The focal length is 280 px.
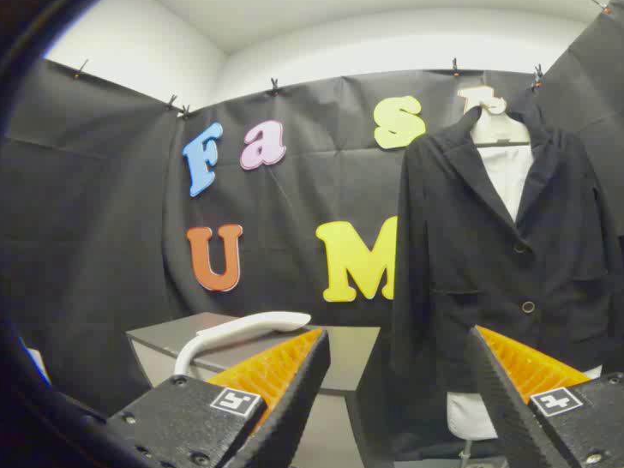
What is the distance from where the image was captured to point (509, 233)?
1.298ft

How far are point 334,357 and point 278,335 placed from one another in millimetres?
164

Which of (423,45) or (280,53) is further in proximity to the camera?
(280,53)

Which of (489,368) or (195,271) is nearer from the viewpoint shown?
(489,368)

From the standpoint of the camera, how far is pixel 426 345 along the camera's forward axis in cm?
50.1

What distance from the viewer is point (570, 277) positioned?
33.0 cm

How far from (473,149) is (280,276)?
2.737 ft

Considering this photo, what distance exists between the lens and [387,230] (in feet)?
2.910

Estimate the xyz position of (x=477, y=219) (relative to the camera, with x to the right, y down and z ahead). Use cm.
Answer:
(29.3, -2.9, 43.2)

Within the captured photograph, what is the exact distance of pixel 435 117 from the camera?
0.854m

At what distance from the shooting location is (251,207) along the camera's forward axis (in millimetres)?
1095

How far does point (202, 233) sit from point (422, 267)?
97.8 cm

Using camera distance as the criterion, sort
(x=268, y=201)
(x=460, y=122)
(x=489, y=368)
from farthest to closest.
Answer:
(x=268, y=201) → (x=460, y=122) → (x=489, y=368)

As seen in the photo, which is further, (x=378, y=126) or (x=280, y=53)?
(x=280, y=53)

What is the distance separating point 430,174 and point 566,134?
0.349m

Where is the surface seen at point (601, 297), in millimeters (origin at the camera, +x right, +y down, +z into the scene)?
(513, 153, 282)

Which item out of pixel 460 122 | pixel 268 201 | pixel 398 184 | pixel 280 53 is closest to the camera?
pixel 460 122

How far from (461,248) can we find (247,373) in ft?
1.479

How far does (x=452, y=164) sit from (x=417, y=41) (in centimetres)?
130.6

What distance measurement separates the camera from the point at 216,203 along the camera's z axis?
45.32 inches

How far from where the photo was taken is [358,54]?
1.252 meters

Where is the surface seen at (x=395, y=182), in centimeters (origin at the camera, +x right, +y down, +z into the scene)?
(28.0, -20.5, 90.0)

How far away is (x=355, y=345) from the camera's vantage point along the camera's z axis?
1.703 ft
